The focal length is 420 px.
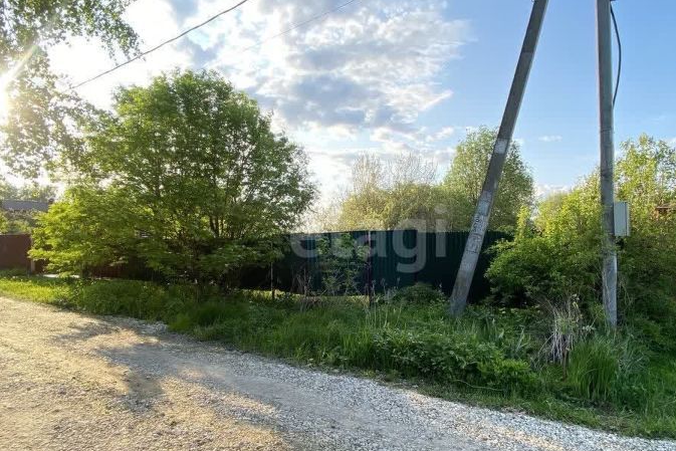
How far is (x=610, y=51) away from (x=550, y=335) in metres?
3.75

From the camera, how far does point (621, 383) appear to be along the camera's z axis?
392 cm

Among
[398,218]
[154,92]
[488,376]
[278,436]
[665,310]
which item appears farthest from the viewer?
[398,218]

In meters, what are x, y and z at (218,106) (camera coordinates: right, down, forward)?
(-2.29, -2.29, 8.46)

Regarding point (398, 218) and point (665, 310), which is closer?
point (665, 310)

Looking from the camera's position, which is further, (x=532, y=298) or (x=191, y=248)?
(x=191, y=248)

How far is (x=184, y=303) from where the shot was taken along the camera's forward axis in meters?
8.22

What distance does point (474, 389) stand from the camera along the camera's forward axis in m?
4.18

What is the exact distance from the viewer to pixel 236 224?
8465 mm

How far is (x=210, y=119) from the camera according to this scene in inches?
327

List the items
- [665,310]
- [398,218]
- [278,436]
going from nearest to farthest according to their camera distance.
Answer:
[278,436], [665,310], [398,218]

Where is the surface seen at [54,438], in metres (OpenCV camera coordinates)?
(-2.07, 1.57, 3.22)

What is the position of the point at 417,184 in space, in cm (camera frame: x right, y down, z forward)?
(445, -226, 2305)

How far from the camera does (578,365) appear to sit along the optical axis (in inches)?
161

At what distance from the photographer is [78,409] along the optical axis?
3.76 meters

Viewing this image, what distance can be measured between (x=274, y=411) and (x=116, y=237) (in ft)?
21.2

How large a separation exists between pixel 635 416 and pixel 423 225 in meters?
18.6

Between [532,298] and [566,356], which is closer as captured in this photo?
[566,356]

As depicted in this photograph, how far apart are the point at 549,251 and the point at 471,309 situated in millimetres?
1661

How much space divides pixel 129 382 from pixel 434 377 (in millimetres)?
3200

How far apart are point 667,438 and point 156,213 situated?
26.5 feet

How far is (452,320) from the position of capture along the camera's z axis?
6006mm

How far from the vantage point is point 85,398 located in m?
4.01
